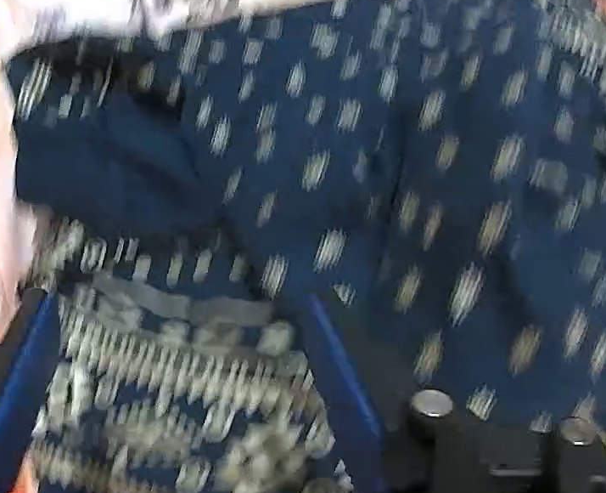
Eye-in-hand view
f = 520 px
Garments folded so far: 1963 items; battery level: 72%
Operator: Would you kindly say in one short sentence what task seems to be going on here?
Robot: A gripper seems to be handling a piece of clothing or cloth.
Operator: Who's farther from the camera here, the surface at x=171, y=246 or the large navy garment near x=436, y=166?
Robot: The surface at x=171, y=246.
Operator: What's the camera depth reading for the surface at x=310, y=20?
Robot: ~29.8 centimeters.
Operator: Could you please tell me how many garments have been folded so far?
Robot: 1963 items
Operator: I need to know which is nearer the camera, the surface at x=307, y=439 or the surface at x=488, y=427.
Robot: The surface at x=488, y=427.
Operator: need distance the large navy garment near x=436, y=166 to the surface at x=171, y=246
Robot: ~13.3 centimeters.
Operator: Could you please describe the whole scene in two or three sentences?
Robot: A dark navy piece of fabric with small pale motifs fills most of the view, with a denser decorative pattern at the lower left. Two blue and black gripper fingers reach in from the bottom, and a pale pinkish-white area shows along the left and top edges. The picture is somewhat blurred, as if the camera was moving.
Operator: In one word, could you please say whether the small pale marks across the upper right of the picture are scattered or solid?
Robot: Scattered
